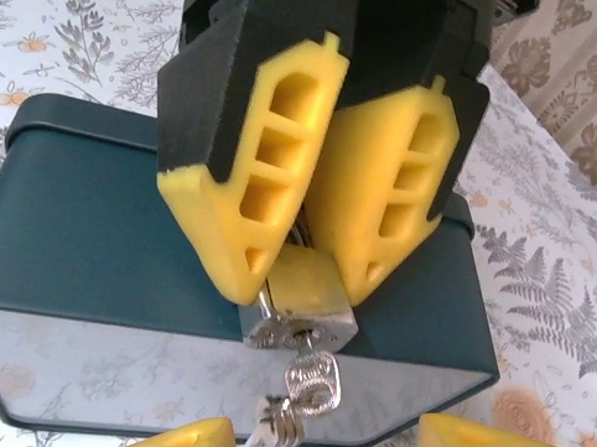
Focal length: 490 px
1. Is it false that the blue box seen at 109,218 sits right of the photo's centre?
yes
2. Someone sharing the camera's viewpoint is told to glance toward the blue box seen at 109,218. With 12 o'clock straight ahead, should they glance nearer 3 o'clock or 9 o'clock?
9 o'clock
